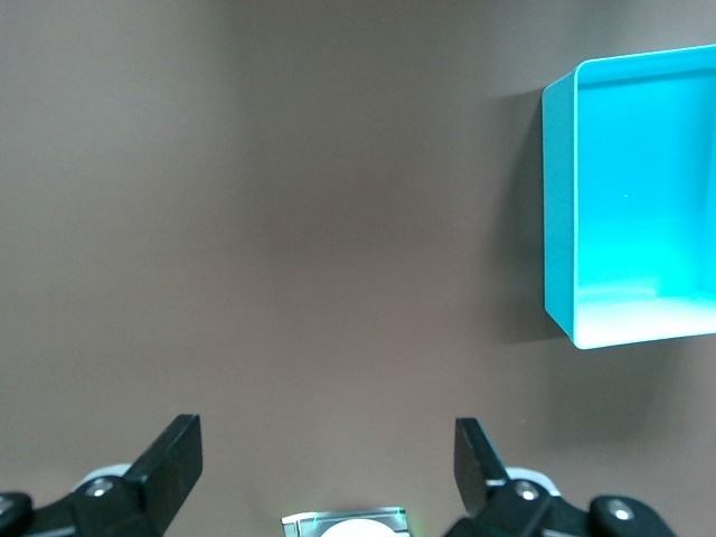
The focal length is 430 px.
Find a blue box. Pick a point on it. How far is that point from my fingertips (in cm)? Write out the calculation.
Where the fingertips would meet: pixel (332, 428), depth ≈ 16.4 cm
Blue box: pixel (628, 120), depth ≈ 55.0 cm
Ahead = object depth - fingertip depth = 55.0 - 16.4 = 38.6 cm
Right of the fingertips ≈ 35.4 cm
Down from the fingertips ≈ -25.3 cm
Distance = √(ahead² + right² + down²) = √(38.6² + 35.4² + (-25.3)²) = 58.2 cm
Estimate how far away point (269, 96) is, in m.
0.53
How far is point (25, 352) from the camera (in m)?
0.60
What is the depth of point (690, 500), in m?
0.70
